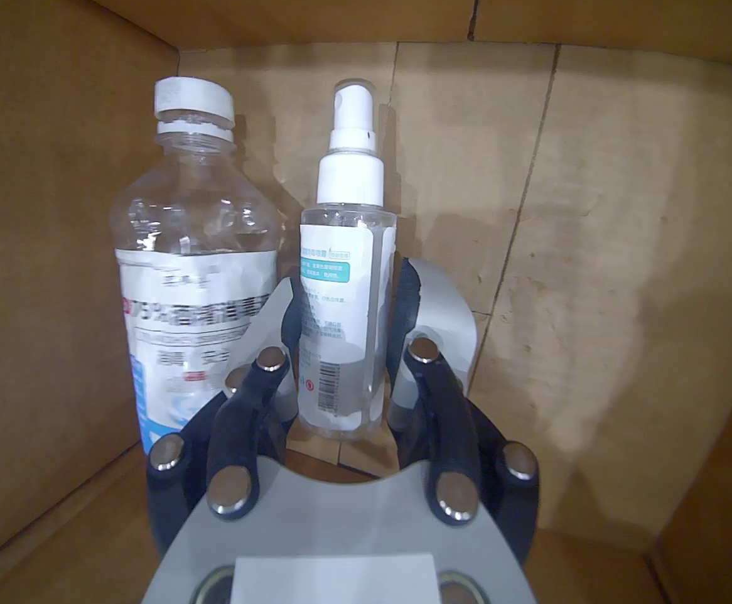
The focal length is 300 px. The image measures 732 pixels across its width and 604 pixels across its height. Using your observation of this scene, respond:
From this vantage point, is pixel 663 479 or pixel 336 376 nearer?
pixel 336 376

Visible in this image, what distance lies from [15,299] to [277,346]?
10.4 cm

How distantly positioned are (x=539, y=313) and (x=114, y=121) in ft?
0.675

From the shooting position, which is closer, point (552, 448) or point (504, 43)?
point (504, 43)

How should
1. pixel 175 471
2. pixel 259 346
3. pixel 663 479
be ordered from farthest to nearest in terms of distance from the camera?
pixel 663 479
pixel 259 346
pixel 175 471

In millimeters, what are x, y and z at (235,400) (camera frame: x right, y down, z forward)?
(-33, 25, 75)

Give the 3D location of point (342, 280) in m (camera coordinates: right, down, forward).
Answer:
(-0.009, -0.007, 0.106)

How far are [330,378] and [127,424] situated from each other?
13.1 cm

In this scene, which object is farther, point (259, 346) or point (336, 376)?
point (336, 376)

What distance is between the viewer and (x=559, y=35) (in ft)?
0.330

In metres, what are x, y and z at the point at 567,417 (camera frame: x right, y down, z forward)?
(0.093, 0.054, 0.143)

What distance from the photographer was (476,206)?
0.419ft

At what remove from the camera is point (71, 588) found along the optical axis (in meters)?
0.101

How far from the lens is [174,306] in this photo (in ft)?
0.348

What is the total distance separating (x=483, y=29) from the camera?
0.104 m

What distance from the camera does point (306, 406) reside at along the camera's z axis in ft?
0.405

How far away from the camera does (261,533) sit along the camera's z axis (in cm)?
5.3

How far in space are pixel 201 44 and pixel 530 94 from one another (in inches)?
6.09

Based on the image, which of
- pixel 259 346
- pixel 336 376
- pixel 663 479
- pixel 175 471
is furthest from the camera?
pixel 663 479

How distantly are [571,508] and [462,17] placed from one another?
22.5cm

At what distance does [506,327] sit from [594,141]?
0.082 m

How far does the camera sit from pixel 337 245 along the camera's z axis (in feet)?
0.336

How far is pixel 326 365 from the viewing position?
0.382 feet
